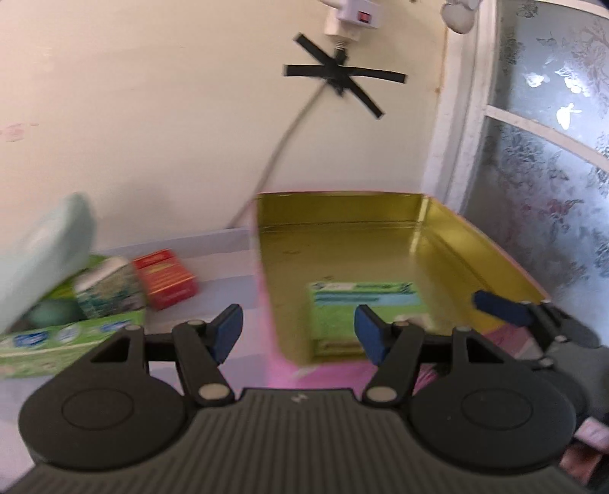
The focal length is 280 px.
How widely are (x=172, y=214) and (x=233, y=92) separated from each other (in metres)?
0.21

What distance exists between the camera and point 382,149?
0.50m

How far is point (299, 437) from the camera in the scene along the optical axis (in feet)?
0.15

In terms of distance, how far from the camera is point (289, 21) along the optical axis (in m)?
0.32

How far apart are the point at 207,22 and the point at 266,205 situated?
0.963 ft

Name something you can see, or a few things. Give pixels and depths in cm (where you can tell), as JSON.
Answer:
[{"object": "patterned green-white box", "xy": [109, 291], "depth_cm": 23.1}, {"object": "frosted window", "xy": [541, 160]}, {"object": "red box", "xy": [168, 277], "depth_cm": 29.4}, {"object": "pale mint pouch", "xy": [42, 251]}, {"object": "tin", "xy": [438, 243], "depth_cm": 42.9}, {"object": "long green box", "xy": [61, 342]}]

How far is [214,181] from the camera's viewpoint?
424mm

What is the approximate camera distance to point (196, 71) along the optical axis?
12.76 inches

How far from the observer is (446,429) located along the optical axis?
4.4 centimetres

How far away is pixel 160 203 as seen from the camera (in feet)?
1.33

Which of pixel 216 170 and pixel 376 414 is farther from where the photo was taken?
pixel 216 170

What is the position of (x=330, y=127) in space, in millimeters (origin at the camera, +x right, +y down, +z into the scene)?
(54, -194, 443)

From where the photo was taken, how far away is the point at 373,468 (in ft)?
0.12

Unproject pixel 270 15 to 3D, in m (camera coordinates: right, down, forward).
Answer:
(-0.039, -0.329, 0.311)

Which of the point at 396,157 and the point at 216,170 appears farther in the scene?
the point at 396,157

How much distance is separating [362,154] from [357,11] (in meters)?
0.26

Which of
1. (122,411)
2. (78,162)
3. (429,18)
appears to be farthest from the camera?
(429,18)

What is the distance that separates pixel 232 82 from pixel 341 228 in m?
0.29
